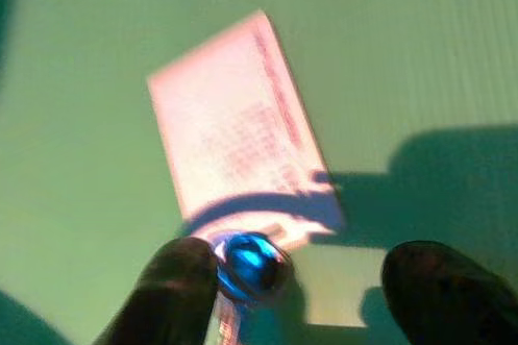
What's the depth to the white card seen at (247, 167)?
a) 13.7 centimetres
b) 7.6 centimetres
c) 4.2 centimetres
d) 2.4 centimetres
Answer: a) 13.7 centimetres
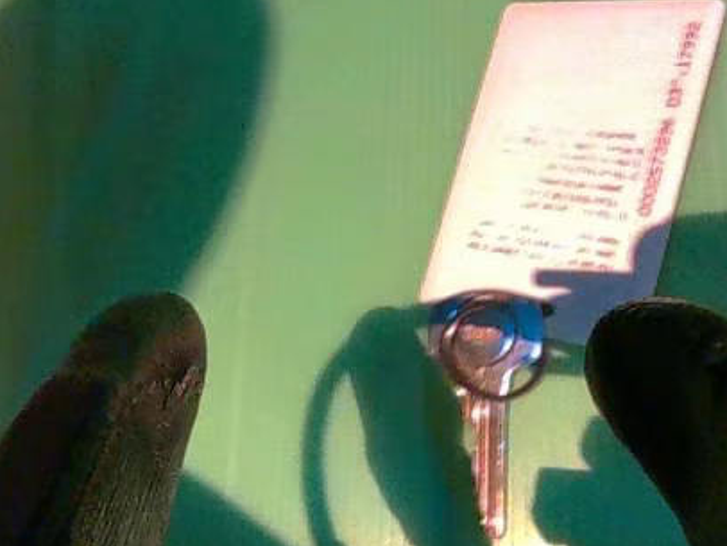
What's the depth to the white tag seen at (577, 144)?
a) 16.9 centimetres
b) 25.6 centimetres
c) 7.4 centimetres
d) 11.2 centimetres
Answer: a) 16.9 centimetres
